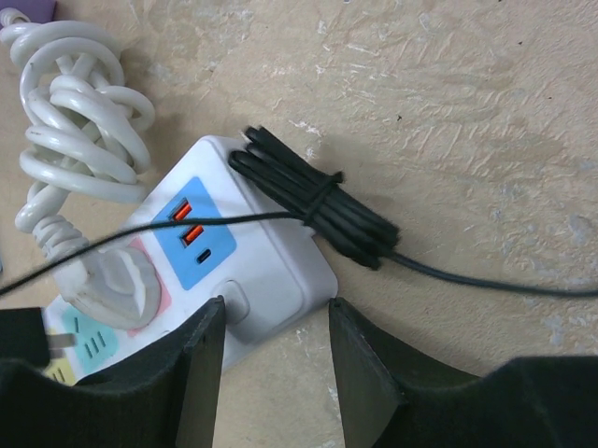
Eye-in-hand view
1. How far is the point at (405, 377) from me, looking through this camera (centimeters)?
7.2 centimetres.
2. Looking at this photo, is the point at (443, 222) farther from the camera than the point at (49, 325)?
No.
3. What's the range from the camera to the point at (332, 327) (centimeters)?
13.6 centimetres.
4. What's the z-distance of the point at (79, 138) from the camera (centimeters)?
14.9 centimetres.
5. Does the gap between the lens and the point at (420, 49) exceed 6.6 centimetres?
Yes.
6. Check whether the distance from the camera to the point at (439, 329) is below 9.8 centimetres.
No.
